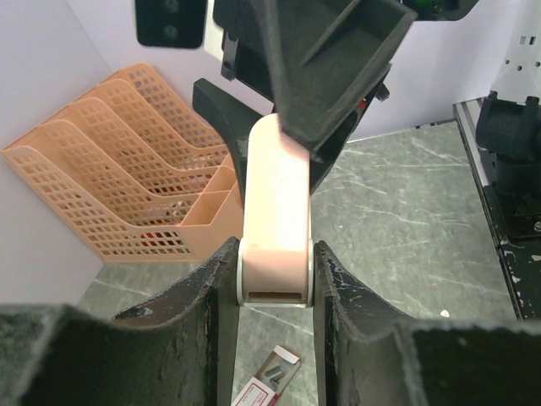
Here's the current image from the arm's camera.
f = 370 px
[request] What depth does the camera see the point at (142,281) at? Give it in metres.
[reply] 0.675 meters.
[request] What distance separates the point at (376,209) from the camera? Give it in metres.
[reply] 0.586 meters.
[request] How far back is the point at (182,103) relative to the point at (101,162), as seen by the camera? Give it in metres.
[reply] 0.161 meters.
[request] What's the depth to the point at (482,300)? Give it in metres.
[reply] 0.405 meters.
